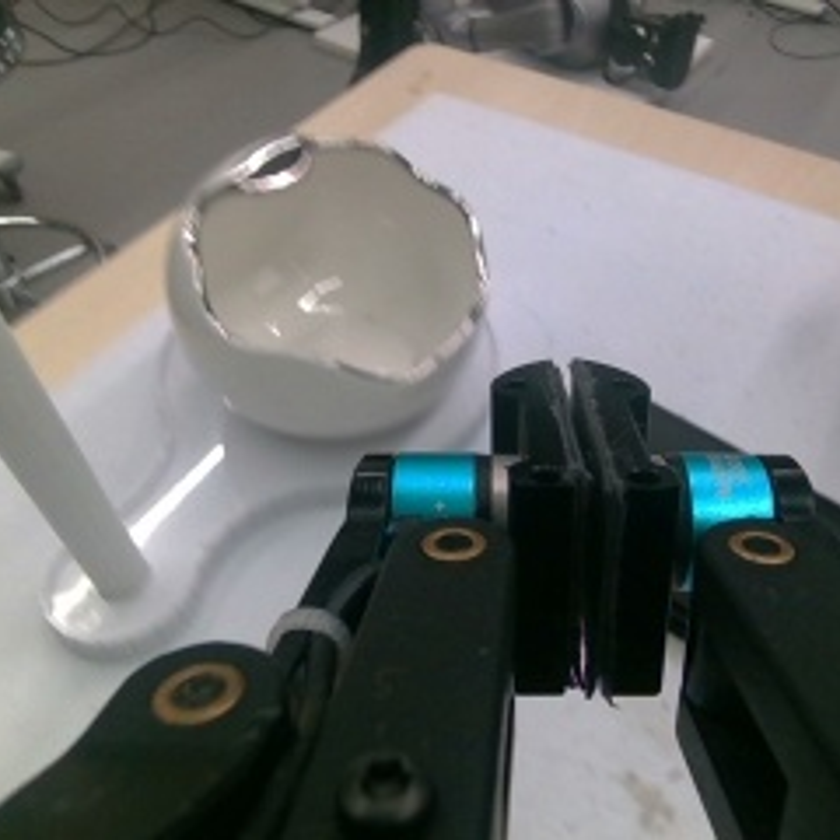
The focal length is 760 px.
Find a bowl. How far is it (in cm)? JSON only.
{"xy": [323, 257], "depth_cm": 35.5}
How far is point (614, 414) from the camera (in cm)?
9.9
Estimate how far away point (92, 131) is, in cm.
169.6
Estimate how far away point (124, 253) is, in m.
0.47
